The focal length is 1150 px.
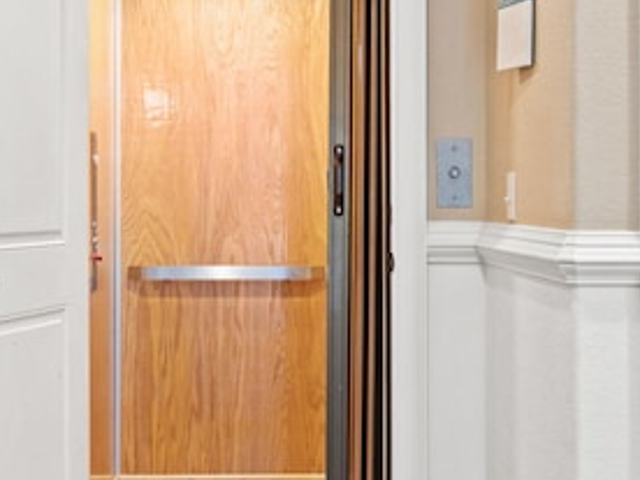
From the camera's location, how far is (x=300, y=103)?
4.79 metres

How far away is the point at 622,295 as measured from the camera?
2.49 meters

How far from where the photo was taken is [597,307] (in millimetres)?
2503

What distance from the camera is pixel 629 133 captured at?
249 cm

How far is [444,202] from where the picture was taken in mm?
3303

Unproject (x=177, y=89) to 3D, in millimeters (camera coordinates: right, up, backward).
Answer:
(-599, 633, -4762)

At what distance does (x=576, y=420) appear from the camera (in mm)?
2526

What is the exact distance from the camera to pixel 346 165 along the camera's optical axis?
11.5 ft

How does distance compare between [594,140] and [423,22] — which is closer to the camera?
[594,140]

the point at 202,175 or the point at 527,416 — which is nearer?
the point at 527,416

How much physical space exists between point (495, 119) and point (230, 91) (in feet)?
5.95

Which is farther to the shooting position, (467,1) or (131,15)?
(131,15)

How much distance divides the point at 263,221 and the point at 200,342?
0.57 meters

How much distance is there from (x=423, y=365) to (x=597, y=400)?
811 mm

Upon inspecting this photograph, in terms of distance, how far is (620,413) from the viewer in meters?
2.52

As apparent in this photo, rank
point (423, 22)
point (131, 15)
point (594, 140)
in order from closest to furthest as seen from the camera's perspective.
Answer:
1. point (594, 140)
2. point (423, 22)
3. point (131, 15)

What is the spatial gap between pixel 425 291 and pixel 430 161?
37cm

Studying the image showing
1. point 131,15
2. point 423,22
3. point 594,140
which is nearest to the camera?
point 594,140

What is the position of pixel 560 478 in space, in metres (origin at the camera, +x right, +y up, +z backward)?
(0.53, -0.53, -2.63)

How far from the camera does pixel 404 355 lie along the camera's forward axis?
328 centimetres

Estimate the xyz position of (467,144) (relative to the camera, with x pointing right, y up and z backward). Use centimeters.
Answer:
(42, 27, -330)

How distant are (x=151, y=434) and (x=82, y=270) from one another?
186cm

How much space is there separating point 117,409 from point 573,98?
2.85 meters
